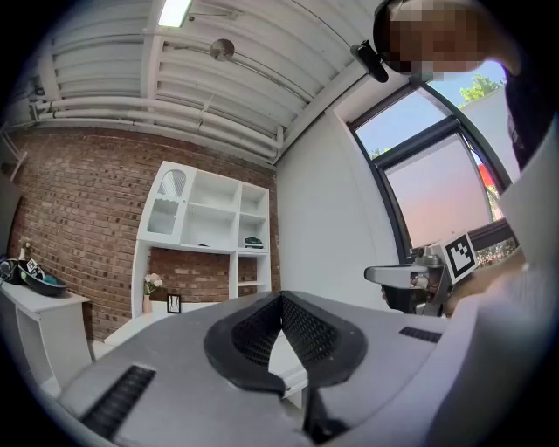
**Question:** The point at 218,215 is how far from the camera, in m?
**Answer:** 1.138 m

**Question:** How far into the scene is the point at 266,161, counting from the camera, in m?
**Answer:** 1.787 m

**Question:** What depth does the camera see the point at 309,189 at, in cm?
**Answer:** 135.4 cm

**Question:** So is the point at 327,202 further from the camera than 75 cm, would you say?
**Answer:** yes

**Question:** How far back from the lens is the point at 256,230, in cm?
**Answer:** 142.1 cm

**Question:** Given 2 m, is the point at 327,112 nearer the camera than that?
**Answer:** yes

